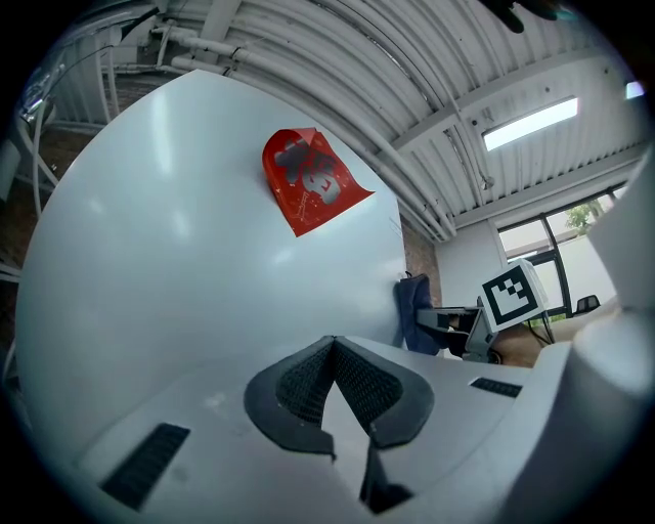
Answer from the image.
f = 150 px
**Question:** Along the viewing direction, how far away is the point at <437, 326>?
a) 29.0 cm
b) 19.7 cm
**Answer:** b) 19.7 cm

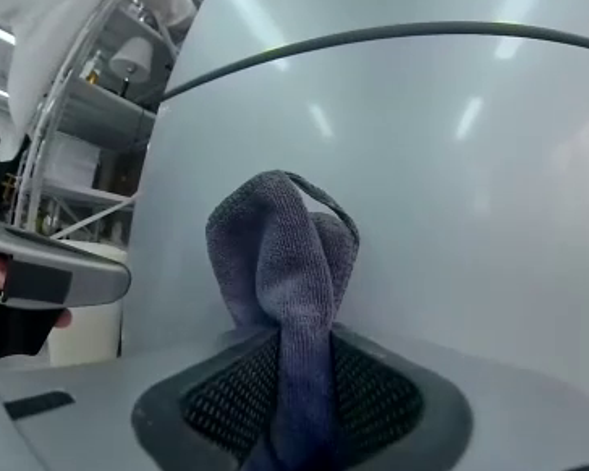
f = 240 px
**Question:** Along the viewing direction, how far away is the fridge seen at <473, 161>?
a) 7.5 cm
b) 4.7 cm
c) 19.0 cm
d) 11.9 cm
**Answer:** d) 11.9 cm

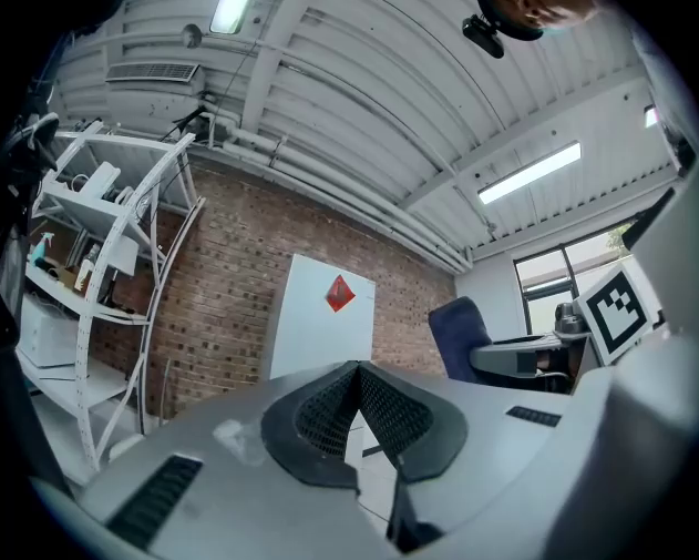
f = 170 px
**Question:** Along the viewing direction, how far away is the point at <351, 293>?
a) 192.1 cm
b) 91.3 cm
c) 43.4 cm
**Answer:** b) 91.3 cm

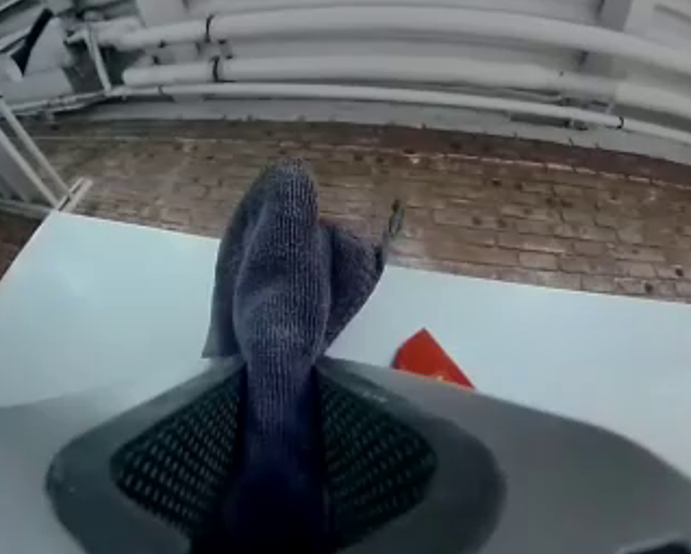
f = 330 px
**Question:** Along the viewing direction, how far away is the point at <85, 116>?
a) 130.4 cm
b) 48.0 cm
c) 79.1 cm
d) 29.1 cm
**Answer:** a) 130.4 cm

